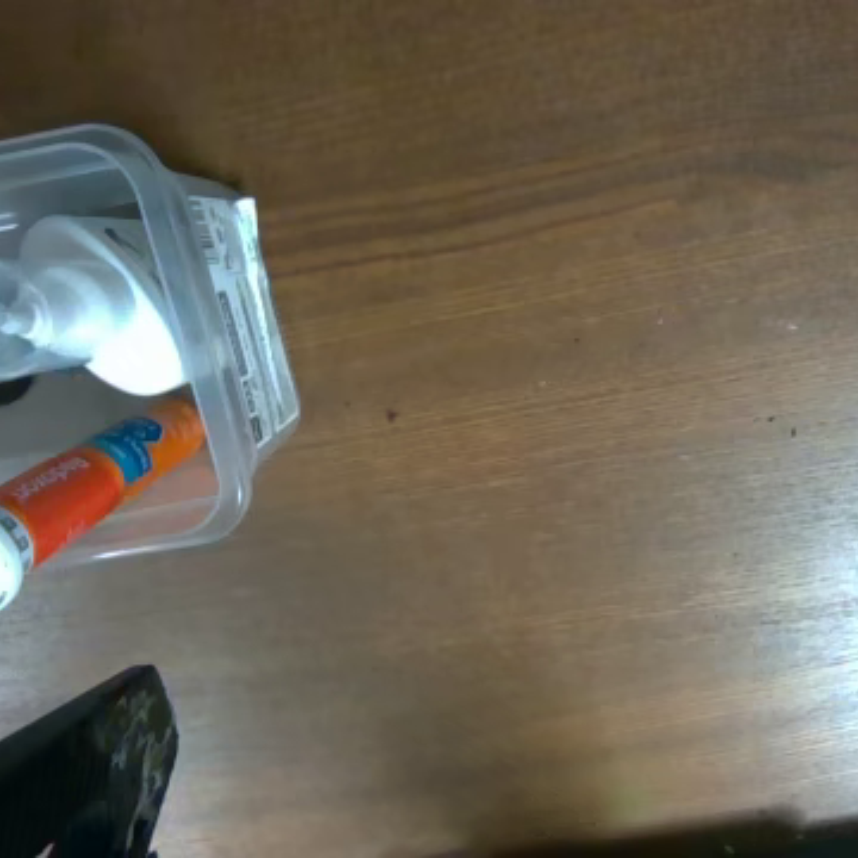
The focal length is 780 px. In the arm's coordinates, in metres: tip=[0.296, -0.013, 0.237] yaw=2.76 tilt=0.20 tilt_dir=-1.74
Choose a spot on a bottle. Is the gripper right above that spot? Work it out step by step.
Bottle: at (56, 308)
Spot straight below the gripper: (545, 375)
Offset right in the image ≈ -0.132 m
Offset up in the image ≈ 0.039 m
Image right, in the arm's axes = (cos(yaw), sin(yaw)) = (cos(2.76), sin(2.76)) = (-0.928, 0.372)
Image up, in the arm's axes = (-sin(yaw), cos(yaw)) = (-0.372, -0.928)
Move = offset right · image right + offset up · image up = -0.132 · (-0.928, 0.372) + 0.039 · (-0.372, -0.928) = (0.108, -0.085) m
New position = tip + move = (0.296, -0.013) + (0.108, -0.085) = (0.404, -0.098) m
Length of the move = √(0.108² + (-0.085)²) = 0.137 m
Lined up (within 0.02 m)? 0.137 ≥ 0.02, so no
